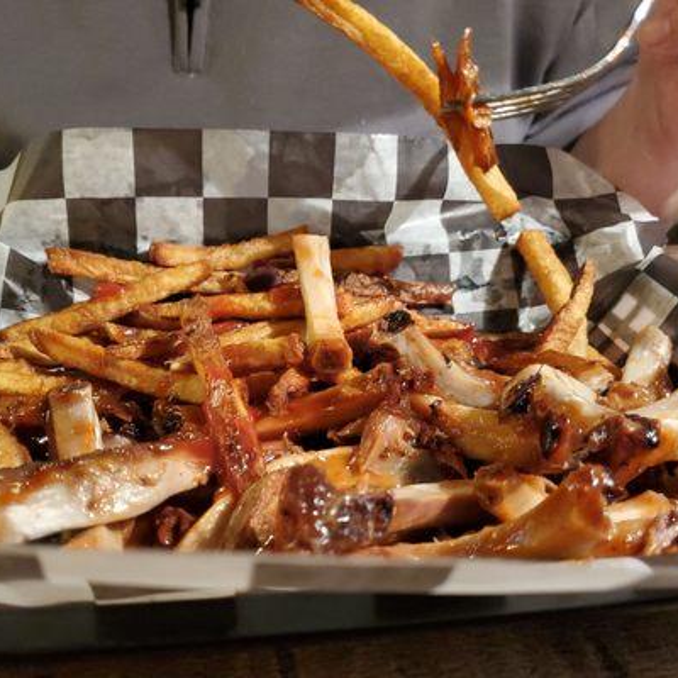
distance camera to the french fry @ (112,302) ... 15.2in
